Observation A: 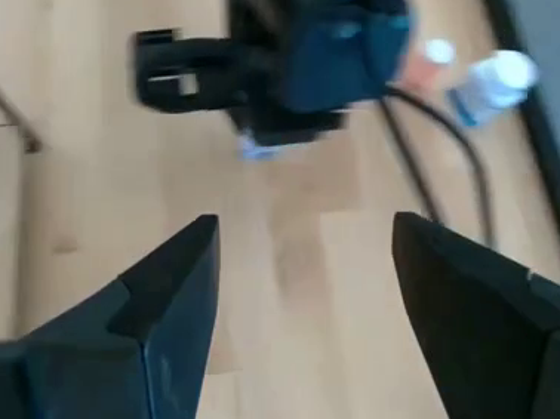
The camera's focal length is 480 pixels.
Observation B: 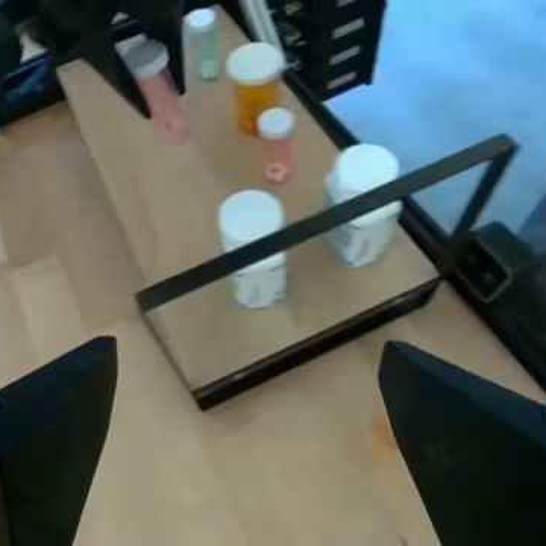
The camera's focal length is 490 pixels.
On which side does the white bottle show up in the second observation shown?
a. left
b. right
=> b
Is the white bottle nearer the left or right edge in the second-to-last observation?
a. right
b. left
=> a
